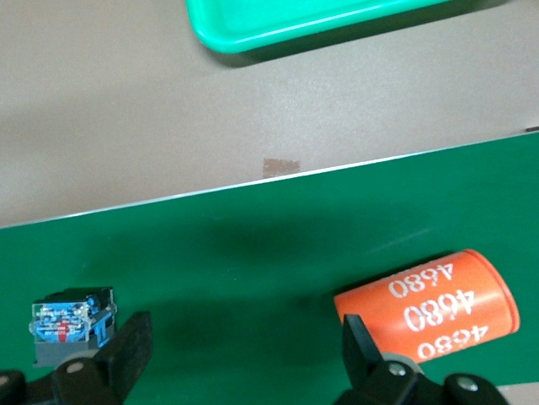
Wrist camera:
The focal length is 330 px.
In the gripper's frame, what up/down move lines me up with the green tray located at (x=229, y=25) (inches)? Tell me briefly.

It's 7.3 inches up in the gripper's frame.

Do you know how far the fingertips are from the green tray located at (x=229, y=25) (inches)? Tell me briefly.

Distance is 8.5 inches.

